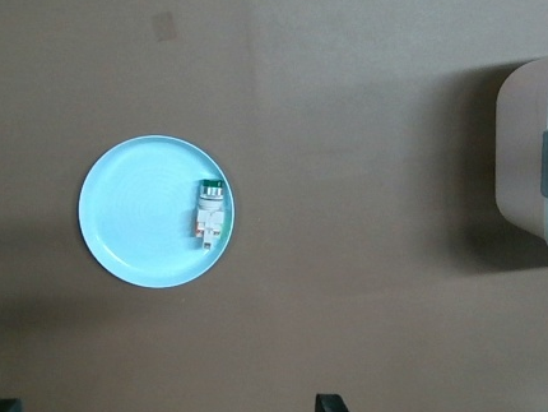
> How wide does the blue plate measure? Use cm.
around 18.6 centimetres
> Camera-to-blue plate range? Use cm.
around 60.2 centimetres
> Say the depth of the white-and-green component. Use cm.
around 57.0 centimetres
